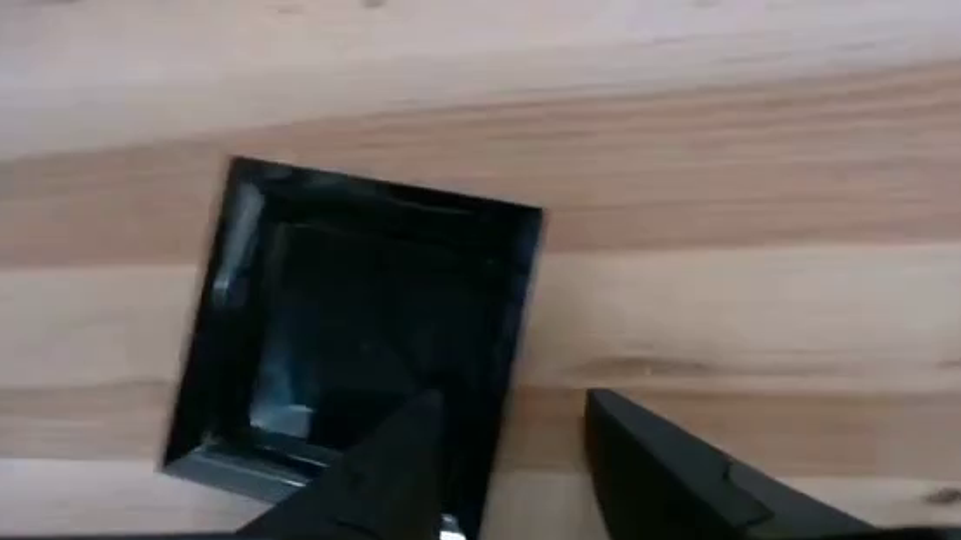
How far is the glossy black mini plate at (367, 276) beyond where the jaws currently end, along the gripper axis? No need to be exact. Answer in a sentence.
Counting only the direction the gripper points, the glossy black mini plate is ahead of the jaw tips by 0.01 meters.
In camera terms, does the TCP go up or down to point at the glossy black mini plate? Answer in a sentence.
In image space, the end effector points at the glossy black mini plate after moving up.
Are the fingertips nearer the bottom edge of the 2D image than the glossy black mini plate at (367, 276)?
Yes.
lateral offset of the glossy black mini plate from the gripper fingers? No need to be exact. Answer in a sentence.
Centering the tool tip on the glossy black mini plate calls for a sideways translation of 0.03 meters to the left.
